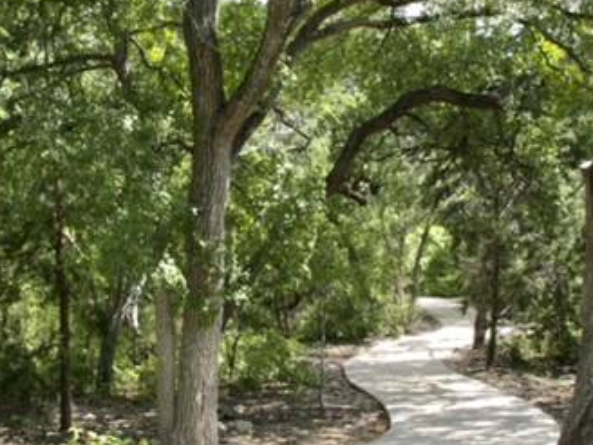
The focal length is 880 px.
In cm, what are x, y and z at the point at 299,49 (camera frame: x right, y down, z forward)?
(3, -207, 1049)

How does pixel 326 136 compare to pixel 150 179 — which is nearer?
pixel 150 179

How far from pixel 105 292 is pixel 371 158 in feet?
18.1

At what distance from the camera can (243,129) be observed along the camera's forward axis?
10361mm

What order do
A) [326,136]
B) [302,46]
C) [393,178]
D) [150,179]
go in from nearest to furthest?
[150,179]
[302,46]
[326,136]
[393,178]

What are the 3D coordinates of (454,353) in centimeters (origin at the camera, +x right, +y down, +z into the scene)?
(378, 313, 2111)

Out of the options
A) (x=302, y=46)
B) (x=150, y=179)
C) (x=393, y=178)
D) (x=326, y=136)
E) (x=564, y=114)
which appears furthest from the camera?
(x=393, y=178)

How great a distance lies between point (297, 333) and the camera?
1049 inches

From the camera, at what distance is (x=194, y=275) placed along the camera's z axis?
32.1 ft

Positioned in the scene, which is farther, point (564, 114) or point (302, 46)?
point (564, 114)

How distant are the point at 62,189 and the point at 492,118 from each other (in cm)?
652

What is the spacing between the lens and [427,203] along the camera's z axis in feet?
61.2

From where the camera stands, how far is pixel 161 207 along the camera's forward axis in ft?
29.0

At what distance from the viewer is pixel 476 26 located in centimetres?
1126

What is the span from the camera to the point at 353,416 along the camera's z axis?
503 inches

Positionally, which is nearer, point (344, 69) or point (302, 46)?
point (302, 46)

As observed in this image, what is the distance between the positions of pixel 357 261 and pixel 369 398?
9034 millimetres

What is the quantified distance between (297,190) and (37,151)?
11.6 ft

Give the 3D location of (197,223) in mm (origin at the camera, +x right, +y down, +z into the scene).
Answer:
(-1086, 8, 9693)

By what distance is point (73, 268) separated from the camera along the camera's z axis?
1190 cm

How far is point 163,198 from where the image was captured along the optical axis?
8918mm

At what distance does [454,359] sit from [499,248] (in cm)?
376

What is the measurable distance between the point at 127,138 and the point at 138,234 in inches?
37.7
